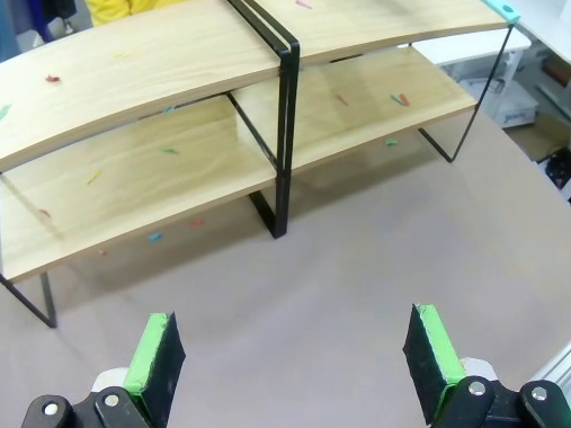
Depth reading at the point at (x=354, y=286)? Roughly 642 mm
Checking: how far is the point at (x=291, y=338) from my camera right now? Roughly 590 mm
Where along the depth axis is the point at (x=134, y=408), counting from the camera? Roughly 87 mm
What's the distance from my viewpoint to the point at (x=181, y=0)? Roughly 782 mm
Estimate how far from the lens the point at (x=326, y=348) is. Roughly 583 mm
